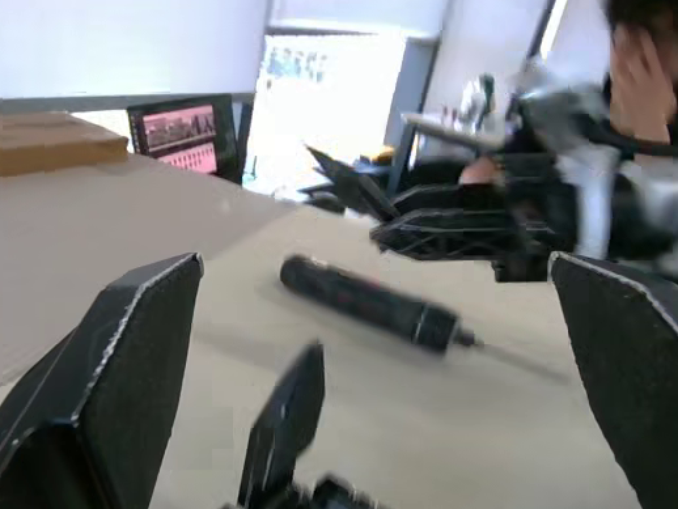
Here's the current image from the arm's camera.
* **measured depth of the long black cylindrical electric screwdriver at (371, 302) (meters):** 0.450
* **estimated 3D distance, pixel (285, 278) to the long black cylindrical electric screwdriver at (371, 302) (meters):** 0.089
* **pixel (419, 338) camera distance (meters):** 0.426
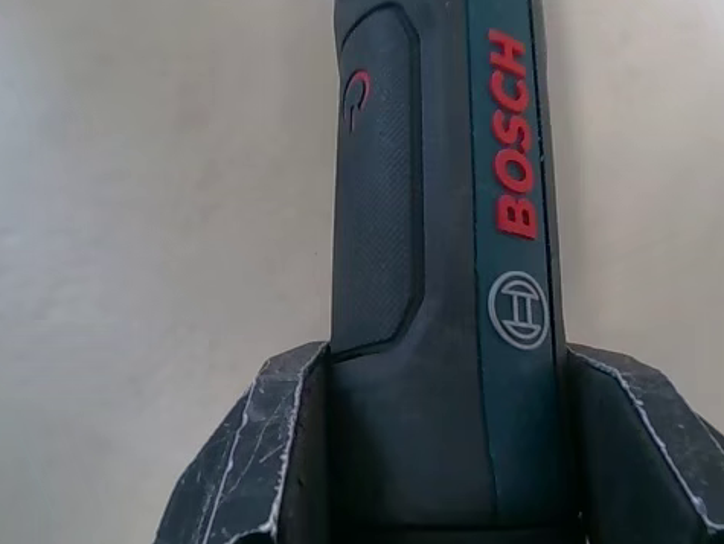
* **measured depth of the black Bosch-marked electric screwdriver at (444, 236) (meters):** 0.084
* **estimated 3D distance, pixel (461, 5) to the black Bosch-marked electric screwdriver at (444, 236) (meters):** 0.038
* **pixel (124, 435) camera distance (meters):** 0.115
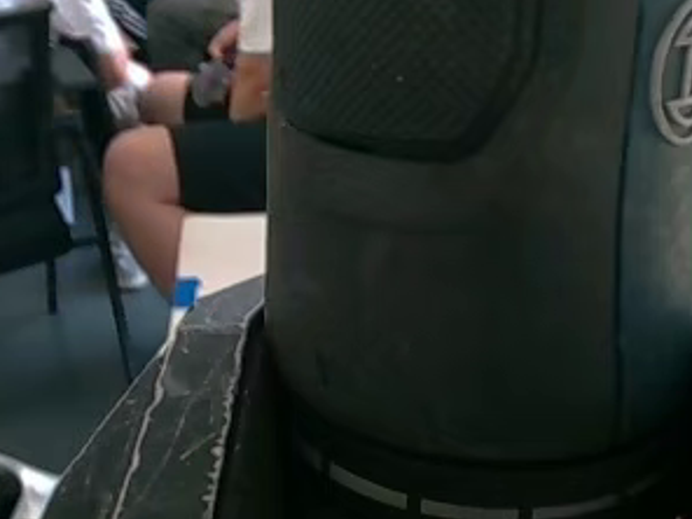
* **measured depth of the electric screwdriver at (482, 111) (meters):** 0.062
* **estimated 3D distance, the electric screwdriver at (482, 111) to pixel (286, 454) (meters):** 0.038
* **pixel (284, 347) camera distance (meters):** 0.078
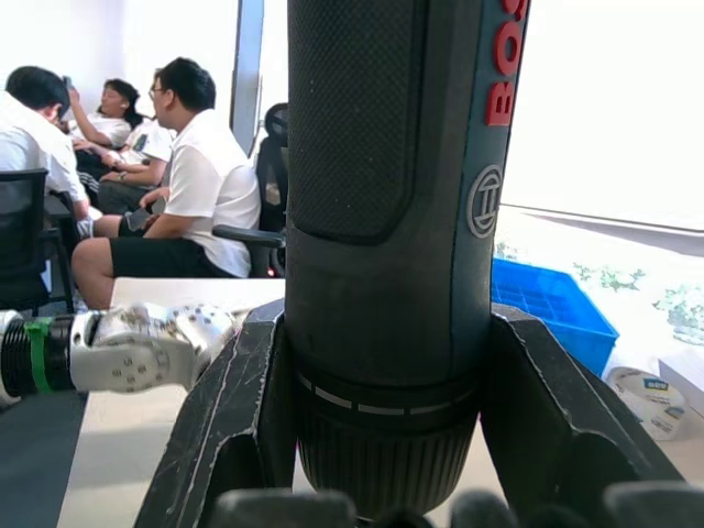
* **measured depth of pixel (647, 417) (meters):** 0.463
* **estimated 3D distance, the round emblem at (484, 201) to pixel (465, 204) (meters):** 0.004
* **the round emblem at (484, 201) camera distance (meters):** 0.064
